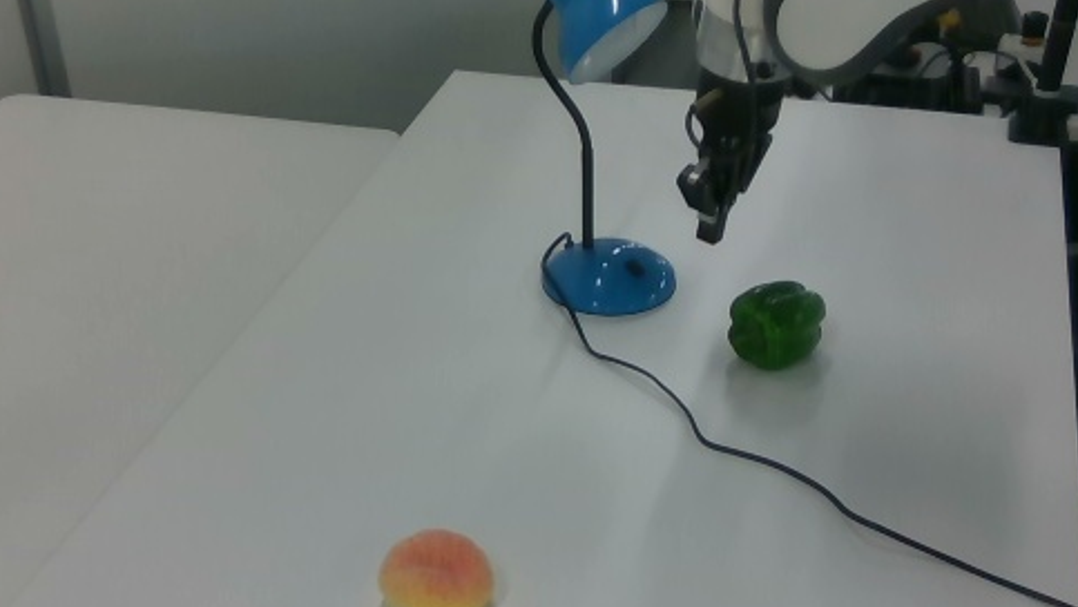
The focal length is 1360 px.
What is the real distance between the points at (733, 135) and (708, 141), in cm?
2.4
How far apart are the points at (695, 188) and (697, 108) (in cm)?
7.0
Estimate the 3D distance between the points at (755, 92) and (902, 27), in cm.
19.3
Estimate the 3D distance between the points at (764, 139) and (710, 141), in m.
0.093
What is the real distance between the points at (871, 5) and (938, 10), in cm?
4.5
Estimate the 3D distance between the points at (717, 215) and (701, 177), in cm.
7.1
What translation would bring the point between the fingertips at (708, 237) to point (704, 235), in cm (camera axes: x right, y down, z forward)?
-0.7, 0.0, -1.6
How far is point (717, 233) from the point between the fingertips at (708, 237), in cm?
1.9
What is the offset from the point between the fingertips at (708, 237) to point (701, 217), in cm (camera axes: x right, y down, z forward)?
-1.1, -1.5, -2.5
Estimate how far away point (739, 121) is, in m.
1.170
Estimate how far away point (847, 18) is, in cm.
97.3
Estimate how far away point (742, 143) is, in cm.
122.0
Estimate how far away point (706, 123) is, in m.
1.187
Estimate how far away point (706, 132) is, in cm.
119.1
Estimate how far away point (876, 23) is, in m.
0.970
